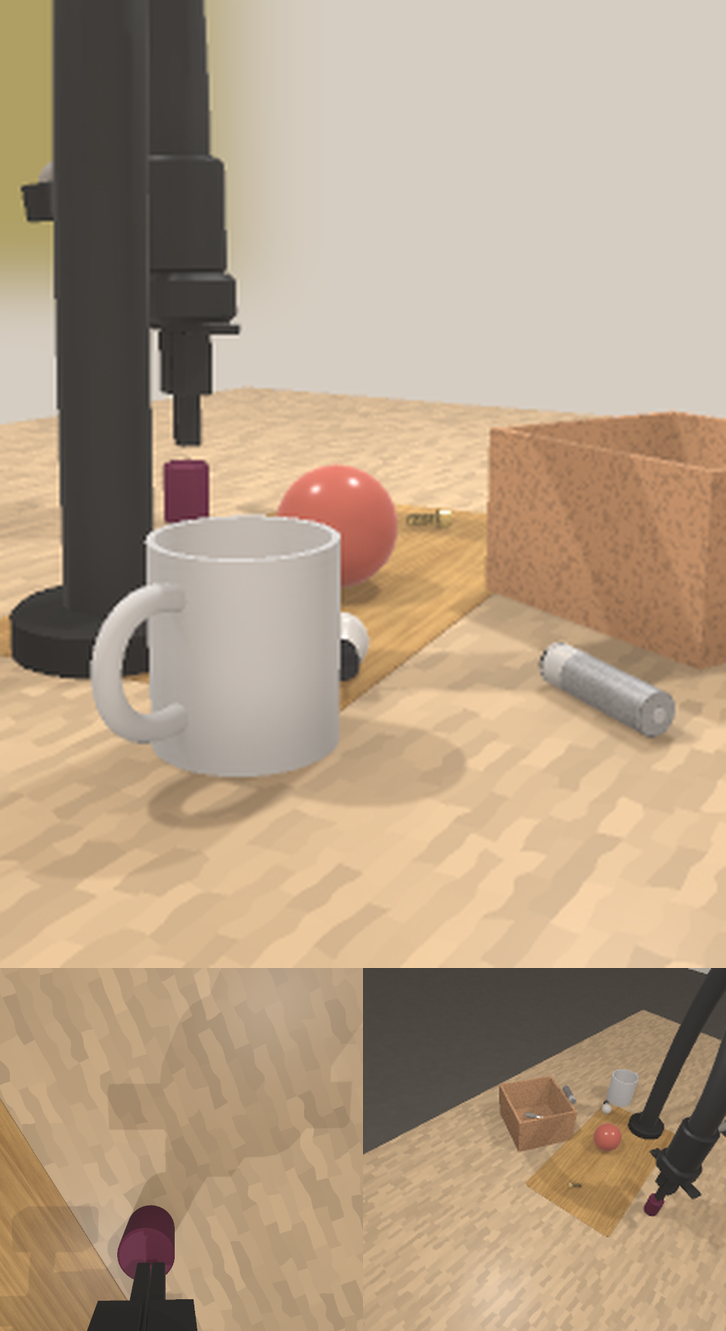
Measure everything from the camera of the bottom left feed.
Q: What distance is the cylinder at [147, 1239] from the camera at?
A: 0.163 m
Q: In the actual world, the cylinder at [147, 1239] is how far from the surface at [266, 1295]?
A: 0.102 m
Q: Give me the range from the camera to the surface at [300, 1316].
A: 0.216 m
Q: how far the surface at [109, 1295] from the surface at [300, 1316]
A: 0.129 m
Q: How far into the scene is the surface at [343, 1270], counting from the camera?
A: 0.212 m
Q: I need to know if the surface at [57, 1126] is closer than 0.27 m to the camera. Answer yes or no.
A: yes
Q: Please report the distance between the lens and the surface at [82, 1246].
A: 0.204 m
